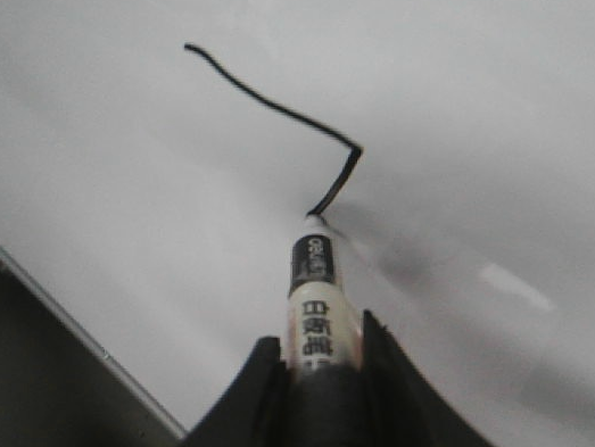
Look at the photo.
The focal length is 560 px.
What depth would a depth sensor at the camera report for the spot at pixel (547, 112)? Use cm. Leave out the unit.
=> 13.7
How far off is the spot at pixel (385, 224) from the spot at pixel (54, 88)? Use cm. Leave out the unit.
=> 18.6
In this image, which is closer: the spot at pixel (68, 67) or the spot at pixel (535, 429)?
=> spot at pixel (535, 429)
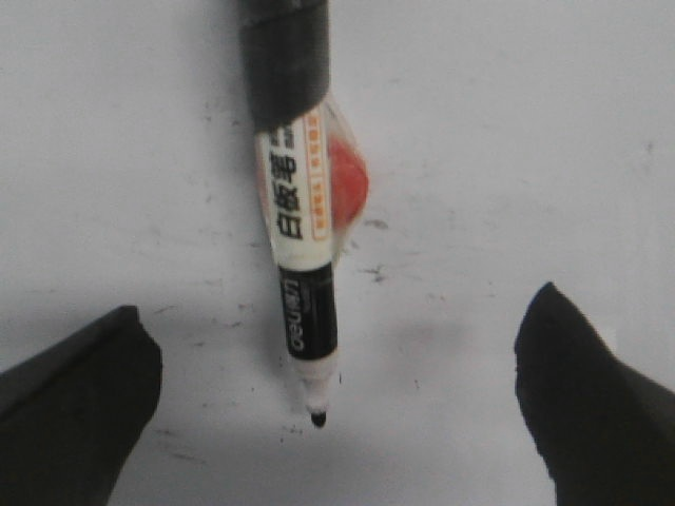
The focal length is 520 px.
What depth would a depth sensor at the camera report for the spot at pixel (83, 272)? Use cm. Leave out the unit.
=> 16.3
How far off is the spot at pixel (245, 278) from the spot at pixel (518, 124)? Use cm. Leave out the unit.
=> 9.1
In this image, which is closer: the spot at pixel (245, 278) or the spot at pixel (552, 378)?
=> spot at pixel (552, 378)
